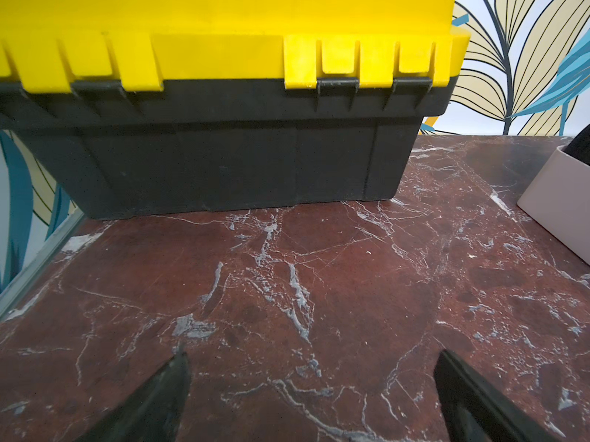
<question>Let me know the depth of the spot at pixel [144, 284]. I need it in cm.</question>
<answer>22.0</answer>
<question>The spot at pixel [329, 83] closer than 8 centimetres to the lens? True or false?</question>
<answer>false</answer>
<question>what is distance between the spot at pixel [144, 284] and the spot at pixel [179, 258]
I need it in cm.</question>
<answer>3.2</answer>
<question>Of the spot at pixel [344, 171] and the spot at pixel [386, 355], which has the smaller depth?</question>
<answer>spot at pixel [386, 355]</answer>
<question>Is the separation between the spot at pixel [179, 258] and the camera under 20 centimetres? True or false?</question>
<answer>false</answer>
